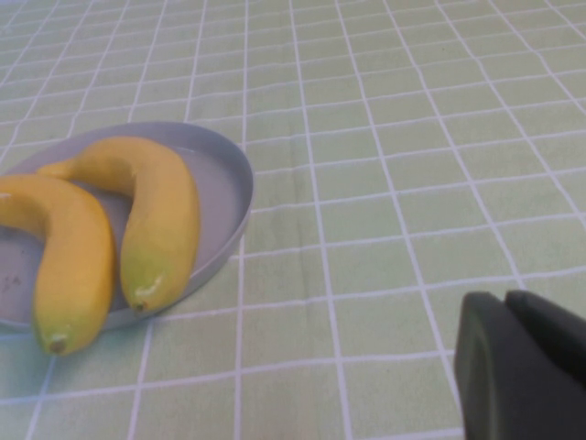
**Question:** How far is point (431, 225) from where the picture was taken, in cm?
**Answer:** It's 32.4 cm away.

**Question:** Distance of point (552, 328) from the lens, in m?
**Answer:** 0.098 m, roughly.

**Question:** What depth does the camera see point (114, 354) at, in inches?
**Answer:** Close to 11.0 in.

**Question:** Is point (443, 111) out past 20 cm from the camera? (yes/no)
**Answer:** Yes.

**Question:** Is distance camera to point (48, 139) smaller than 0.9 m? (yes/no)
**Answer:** Yes.

